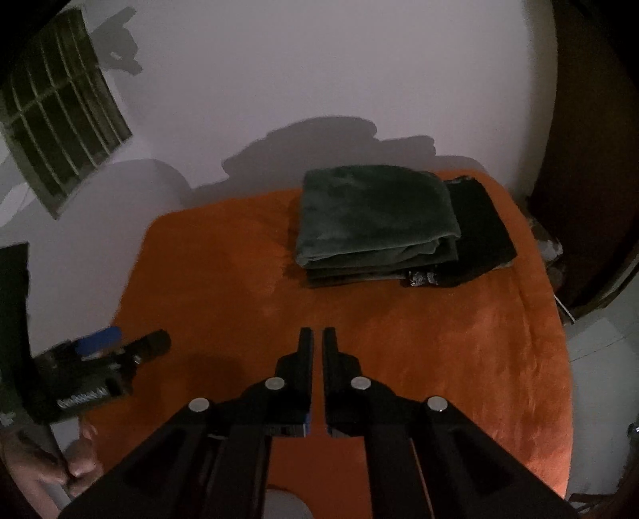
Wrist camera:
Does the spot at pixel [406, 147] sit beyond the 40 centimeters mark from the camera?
yep
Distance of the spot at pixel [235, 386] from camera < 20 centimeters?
nope
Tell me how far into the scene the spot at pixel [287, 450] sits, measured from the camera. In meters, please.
I'd estimate 0.376 meters.
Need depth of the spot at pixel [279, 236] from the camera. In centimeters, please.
It's about 72.6 centimeters away.
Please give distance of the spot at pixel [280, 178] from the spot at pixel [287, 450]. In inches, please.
Estimated: 39.4 inches.
